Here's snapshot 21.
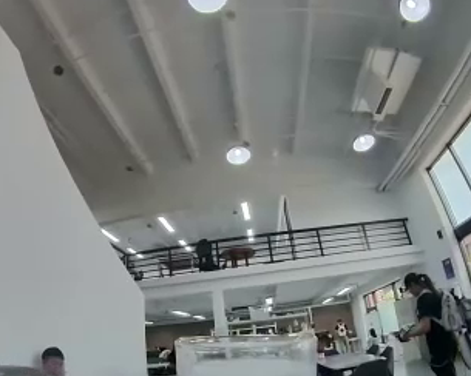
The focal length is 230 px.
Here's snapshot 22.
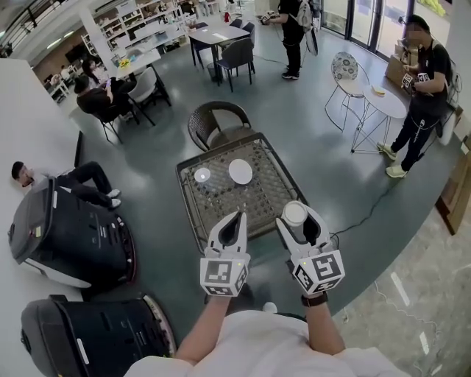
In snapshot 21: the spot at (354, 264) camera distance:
4.42 metres
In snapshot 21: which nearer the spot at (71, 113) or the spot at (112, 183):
the spot at (71, 113)
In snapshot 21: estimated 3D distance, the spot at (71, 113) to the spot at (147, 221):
3.57 metres
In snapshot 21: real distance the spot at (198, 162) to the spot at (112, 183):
2.55 metres
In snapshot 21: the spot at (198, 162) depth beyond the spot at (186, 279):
1.91 metres
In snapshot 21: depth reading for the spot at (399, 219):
5.13 metres
